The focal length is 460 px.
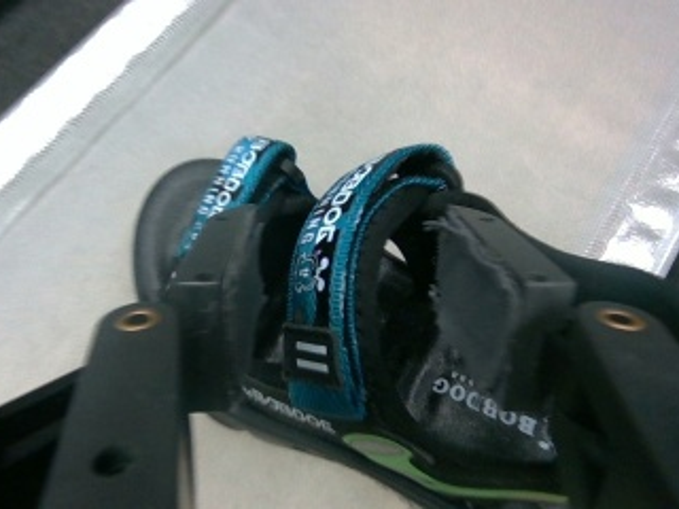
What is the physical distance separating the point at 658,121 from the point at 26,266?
26.7 centimetres

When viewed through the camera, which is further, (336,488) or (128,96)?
(128,96)

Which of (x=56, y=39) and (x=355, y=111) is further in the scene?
(x=56, y=39)

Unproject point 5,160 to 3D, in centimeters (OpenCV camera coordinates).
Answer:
(-14.6, -4.1, 19.3)

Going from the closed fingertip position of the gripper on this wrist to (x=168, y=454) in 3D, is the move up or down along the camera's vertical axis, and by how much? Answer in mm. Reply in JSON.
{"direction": "down", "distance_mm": 27}

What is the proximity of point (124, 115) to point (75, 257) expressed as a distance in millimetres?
70

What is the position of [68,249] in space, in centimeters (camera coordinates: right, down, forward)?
(-11.1, -0.2, 18.3)

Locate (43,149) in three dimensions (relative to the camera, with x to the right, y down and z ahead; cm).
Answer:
(-13.0, -4.6, 19.6)

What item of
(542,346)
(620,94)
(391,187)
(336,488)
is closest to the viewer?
(542,346)

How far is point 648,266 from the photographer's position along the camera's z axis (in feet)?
0.575

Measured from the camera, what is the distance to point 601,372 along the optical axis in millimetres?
65

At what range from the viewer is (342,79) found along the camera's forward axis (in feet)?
0.694

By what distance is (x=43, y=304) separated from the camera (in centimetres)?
17.5

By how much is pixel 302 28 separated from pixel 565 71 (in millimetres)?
122

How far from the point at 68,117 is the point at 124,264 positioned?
77 millimetres

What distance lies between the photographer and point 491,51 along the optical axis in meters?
0.214

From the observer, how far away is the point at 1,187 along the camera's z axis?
18.9 cm

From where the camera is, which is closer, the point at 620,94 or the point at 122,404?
the point at 122,404

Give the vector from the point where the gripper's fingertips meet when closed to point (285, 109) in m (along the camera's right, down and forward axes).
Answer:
(-0.024, -0.061, 0.100)

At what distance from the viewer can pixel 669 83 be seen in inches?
7.98

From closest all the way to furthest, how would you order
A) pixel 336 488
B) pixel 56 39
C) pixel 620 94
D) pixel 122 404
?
pixel 122 404
pixel 336 488
pixel 620 94
pixel 56 39

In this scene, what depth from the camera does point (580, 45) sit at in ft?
0.696

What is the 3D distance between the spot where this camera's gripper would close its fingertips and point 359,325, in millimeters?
24

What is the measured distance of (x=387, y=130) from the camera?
0.663 ft

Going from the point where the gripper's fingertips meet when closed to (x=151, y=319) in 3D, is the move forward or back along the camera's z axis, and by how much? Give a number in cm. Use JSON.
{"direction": "back", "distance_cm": 3.5}

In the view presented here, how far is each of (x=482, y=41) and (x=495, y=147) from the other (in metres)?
0.057

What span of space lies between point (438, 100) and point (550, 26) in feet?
0.219
